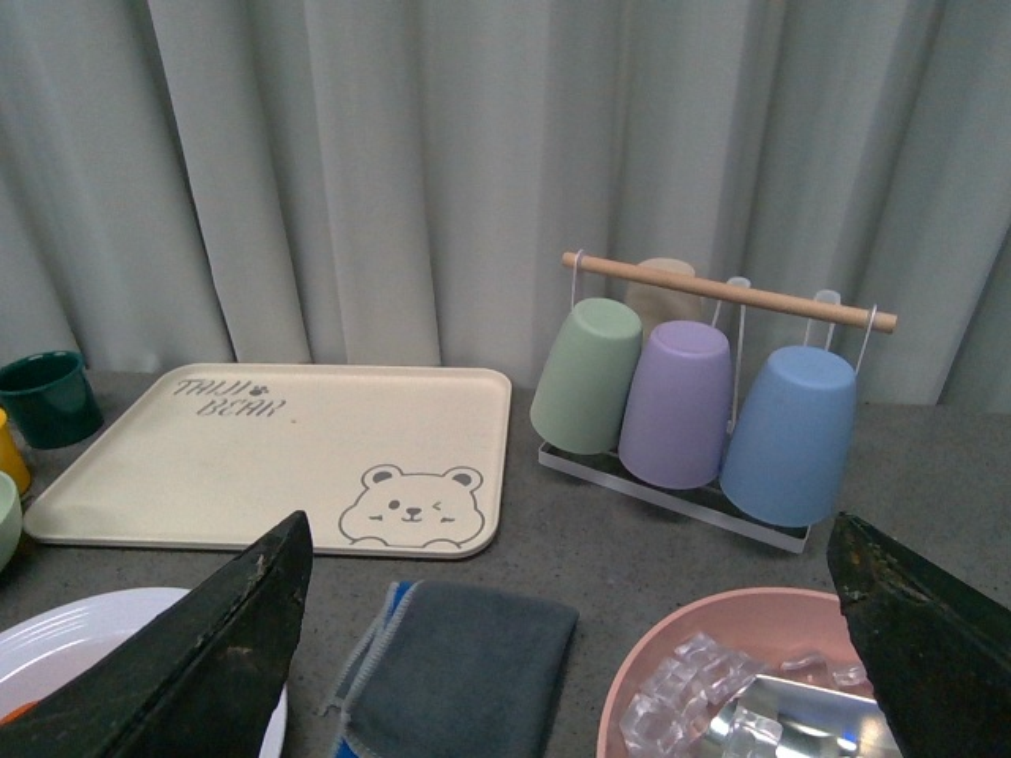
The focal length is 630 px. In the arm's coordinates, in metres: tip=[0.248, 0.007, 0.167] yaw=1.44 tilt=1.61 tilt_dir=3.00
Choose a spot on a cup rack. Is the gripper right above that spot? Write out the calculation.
Cup rack: pixel (703, 504)
Where the gripper would land: below the image
Offset right in the image ≈ 0.142 m
Offset up in the image ≈ 0.319 m
Image right, in the arm's axes = (cos(yaw), sin(yaw)) = (cos(1.44), sin(1.44)) = (0.130, 0.991)
Image up, in the arm's axes = (-sin(yaw), cos(yaw)) = (-0.991, 0.130)
Move = offset right * image right + offset up * image up = 0.142 * (0.130, 0.991) + 0.319 * (-0.991, 0.130) = (-0.298, 0.182) m
Goal = tip + move = (0.248, 0.007) + (-0.298, 0.182) = (-0.050, 0.189) m
Distance to move = sqrt((-0.298)^2 + 0.182^2) = 0.349 m
Lined up (within 0.02 m)? 0.349 >= 0.02, so no
